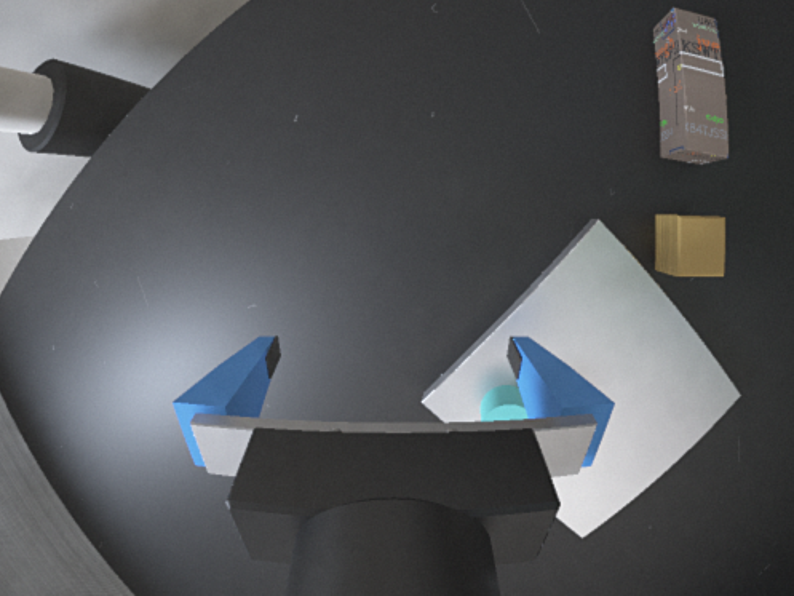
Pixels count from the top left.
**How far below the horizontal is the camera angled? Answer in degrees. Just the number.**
76

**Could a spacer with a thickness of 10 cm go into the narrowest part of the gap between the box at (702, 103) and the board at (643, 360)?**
Nope

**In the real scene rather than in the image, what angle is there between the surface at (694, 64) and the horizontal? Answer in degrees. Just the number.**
0

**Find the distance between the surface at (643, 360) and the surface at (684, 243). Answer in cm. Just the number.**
7

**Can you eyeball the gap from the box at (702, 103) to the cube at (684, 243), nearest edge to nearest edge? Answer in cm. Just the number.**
3

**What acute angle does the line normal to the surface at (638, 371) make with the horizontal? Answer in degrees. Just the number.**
90

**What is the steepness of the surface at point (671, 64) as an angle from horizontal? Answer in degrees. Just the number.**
90

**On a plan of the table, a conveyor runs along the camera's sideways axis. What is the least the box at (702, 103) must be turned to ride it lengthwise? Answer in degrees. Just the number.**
88

